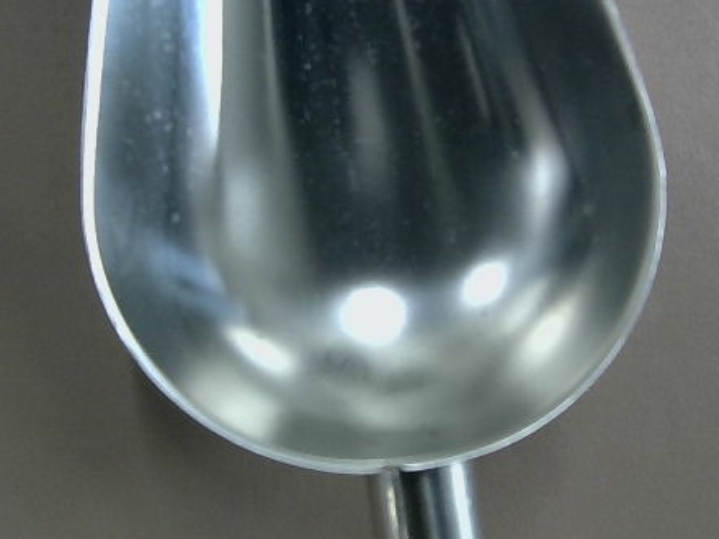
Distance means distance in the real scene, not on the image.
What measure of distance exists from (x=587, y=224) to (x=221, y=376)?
80mm

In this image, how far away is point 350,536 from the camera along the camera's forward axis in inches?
6.94

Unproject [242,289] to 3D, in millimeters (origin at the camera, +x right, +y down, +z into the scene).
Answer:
(-23, 4, 151)

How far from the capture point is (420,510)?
163mm

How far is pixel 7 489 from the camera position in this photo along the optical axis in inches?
6.81

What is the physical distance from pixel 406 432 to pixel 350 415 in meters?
0.01

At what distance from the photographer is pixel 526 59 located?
0.511 feet

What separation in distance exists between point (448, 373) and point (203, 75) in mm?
77

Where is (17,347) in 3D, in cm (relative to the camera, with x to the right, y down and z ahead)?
(-7.6, 1.7, 17.1)

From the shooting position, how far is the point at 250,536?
0.17m

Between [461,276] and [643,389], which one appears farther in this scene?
[643,389]

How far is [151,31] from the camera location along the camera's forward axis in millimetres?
150

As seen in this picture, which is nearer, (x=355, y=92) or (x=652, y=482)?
(x=355, y=92)

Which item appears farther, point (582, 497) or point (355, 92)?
point (582, 497)

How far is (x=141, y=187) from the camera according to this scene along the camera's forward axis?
0.489ft

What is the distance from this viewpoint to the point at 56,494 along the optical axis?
17.3 cm

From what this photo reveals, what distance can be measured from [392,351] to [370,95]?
53 millimetres

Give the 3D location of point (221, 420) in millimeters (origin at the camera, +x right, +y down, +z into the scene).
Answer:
(-27, 29, 147)

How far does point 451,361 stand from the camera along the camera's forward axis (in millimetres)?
149

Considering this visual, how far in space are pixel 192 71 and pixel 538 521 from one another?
0.418 feet
